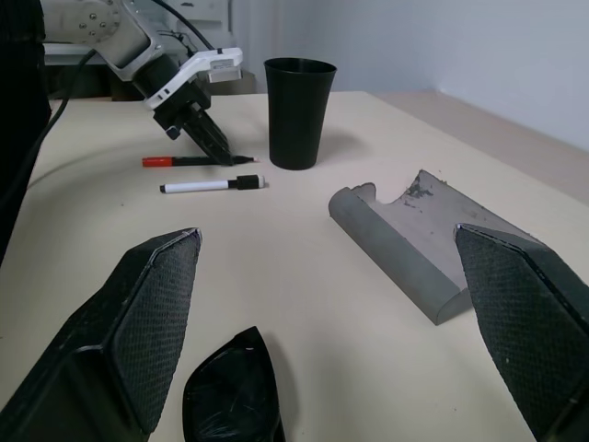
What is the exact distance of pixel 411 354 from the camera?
0.234 metres

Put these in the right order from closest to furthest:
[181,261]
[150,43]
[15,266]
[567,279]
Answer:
1. [567,279]
2. [181,261]
3. [15,266]
4. [150,43]

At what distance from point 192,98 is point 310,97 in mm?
127

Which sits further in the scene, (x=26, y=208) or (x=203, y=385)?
(x=26, y=208)

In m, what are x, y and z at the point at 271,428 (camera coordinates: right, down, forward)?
(-0.009, 0.100, 0.171)

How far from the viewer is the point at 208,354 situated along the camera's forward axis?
22.5 cm

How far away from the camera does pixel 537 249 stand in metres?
0.073

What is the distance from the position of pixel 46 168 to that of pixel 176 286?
414mm

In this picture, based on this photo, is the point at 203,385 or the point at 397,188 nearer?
the point at 203,385

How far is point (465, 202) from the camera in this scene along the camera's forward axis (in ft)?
1.166

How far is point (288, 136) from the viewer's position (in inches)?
16.61

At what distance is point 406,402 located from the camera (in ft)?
0.676

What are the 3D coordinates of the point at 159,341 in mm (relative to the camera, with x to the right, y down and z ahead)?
(-26, 24, 71)

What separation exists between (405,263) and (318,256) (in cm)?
7.2

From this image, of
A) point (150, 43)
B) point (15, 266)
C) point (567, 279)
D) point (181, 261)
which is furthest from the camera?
point (150, 43)

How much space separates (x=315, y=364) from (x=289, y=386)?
0.022 metres

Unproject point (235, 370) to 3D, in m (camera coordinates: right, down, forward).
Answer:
(-0.031, 0.084, 0.201)

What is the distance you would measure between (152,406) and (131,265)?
27 millimetres

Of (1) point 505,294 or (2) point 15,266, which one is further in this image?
(2) point 15,266

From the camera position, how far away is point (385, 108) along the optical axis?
72.0 centimetres

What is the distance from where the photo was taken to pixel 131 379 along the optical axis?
6.1 centimetres

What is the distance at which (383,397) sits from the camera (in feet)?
0.683

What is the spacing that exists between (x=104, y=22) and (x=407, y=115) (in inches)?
21.12
